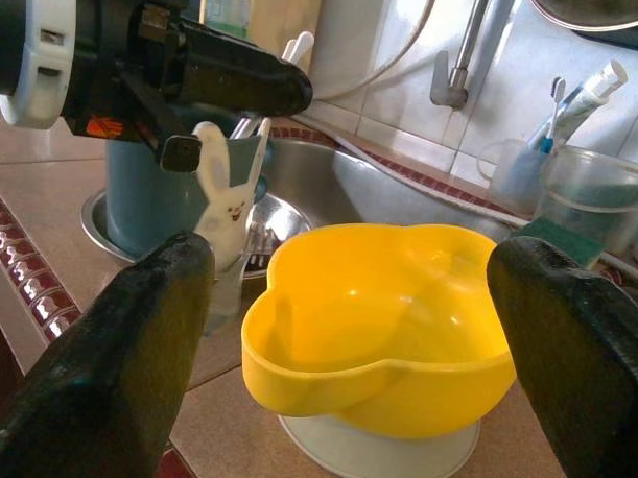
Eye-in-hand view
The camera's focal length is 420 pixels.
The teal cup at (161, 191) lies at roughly 214 mm from the camera.
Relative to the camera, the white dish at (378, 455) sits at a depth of 162 mm.
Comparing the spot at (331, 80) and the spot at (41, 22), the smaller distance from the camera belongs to the spot at (41, 22).
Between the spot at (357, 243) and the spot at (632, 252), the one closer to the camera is the spot at (357, 243).
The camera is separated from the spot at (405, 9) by 647 mm.
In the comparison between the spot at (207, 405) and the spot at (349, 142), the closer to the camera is the spot at (207, 405).
